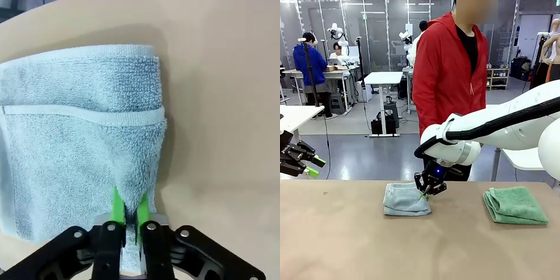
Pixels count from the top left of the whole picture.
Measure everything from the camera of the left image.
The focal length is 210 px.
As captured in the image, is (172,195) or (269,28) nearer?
(269,28)

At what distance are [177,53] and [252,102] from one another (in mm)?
54

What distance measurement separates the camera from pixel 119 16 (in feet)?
0.396

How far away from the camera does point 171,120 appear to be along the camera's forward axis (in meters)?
0.139

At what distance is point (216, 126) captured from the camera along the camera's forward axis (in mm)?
130

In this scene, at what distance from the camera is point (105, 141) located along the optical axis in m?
0.133

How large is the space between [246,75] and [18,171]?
0.211 m

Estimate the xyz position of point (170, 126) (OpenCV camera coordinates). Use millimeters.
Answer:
(21, -9, 141)

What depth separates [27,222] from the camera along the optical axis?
195 millimetres

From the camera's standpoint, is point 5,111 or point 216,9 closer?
point 216,9

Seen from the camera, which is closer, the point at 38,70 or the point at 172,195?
the point at 38,70

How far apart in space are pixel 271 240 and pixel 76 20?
9.45 inches

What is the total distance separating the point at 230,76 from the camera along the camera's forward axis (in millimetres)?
115

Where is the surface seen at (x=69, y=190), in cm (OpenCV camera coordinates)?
(-6.0, 4.3, 17.1)

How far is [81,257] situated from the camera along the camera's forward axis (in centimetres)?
9.5

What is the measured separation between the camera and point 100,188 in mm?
161

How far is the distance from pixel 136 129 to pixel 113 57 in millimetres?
45

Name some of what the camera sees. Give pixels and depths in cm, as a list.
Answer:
- worktop (228, 117): 12.5 cm
